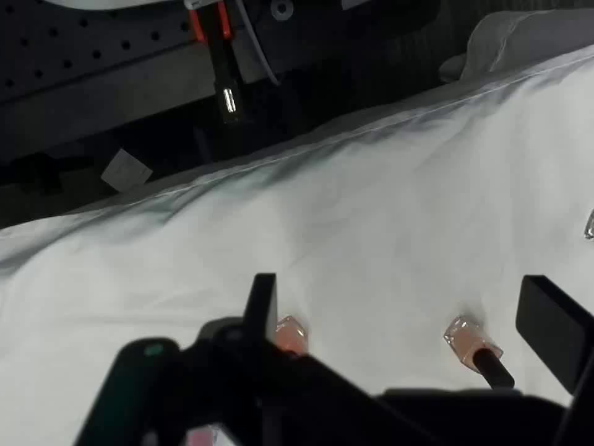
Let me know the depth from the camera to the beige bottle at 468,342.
about 37.2 centimeters
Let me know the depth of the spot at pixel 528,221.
about 37.5 centimeters
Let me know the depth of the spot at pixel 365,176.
about 36.4 centimeters
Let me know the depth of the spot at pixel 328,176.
about 36.3 centimeters
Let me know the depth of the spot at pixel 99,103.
about 39.7 centimeters
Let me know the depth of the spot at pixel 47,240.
about 38.7 centimeters
